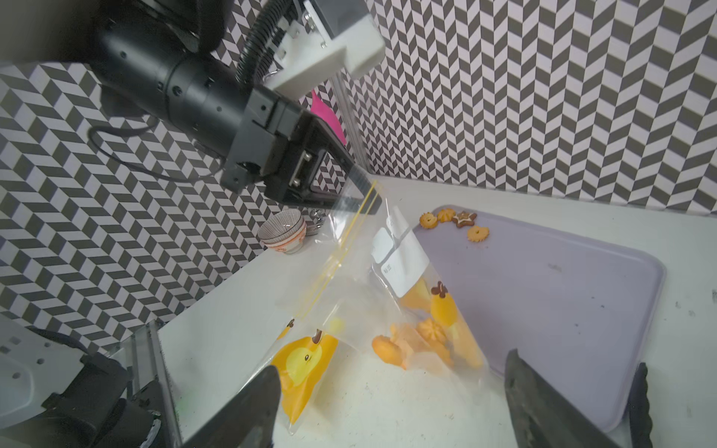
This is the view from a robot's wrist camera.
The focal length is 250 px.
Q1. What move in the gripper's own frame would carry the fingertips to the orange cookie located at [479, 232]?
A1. right 21.6 cm; down 13.4 cm; forward 37.1 cm

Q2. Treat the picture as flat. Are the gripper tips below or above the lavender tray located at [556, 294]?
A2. below

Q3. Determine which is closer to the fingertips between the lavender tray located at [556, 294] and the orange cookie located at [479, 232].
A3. the lavender tray

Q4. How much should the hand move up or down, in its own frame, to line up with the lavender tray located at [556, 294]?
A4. down 14.7 cm

